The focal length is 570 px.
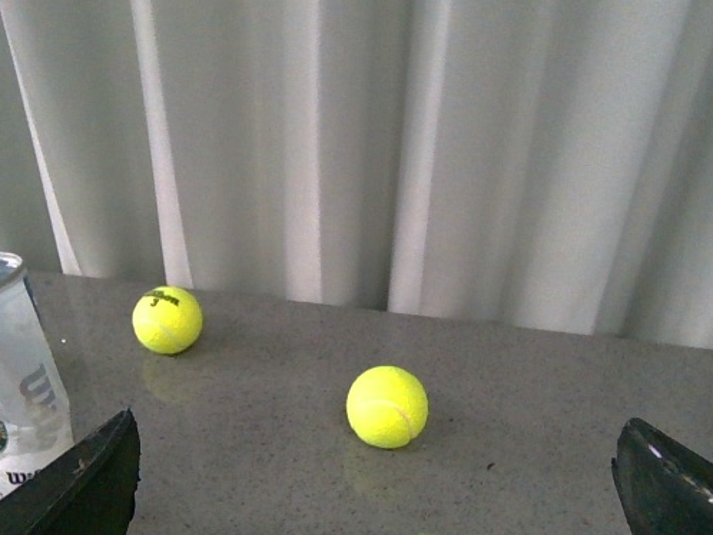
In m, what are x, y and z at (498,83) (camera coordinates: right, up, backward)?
(0.134, 0.174, -0.561)

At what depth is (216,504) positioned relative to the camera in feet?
1.35

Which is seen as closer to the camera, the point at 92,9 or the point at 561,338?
the point at 92,9

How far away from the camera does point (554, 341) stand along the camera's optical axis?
639mm

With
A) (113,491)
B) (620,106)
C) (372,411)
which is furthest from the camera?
(620,106)

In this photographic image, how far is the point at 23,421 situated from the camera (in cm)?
28.4

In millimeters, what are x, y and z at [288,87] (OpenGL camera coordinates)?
(-69, 181, -584)

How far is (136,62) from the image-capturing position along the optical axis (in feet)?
1.94

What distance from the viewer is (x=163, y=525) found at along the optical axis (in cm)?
39.0

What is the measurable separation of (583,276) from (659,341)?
141 millimetres

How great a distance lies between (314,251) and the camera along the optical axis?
2.145 ft

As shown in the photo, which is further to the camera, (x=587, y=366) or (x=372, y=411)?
(x=587, y=366)

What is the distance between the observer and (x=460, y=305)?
0.68m

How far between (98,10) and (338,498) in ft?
1.73

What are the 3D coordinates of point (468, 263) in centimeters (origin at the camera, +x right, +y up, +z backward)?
(12.6, 0.3, -65.6)

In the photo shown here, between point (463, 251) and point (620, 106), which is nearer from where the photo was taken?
point (620, 106)

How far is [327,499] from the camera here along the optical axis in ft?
1.38

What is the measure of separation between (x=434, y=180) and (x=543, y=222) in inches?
5.24

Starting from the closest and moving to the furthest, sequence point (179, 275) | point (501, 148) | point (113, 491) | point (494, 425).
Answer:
point (113, 491) → point (494, 425) → point (501, 148) → point (179, 275)

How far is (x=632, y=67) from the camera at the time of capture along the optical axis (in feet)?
1.75

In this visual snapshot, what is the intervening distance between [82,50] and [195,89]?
12.8cm

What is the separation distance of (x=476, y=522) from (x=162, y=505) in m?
0.23

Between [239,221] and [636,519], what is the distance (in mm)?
628
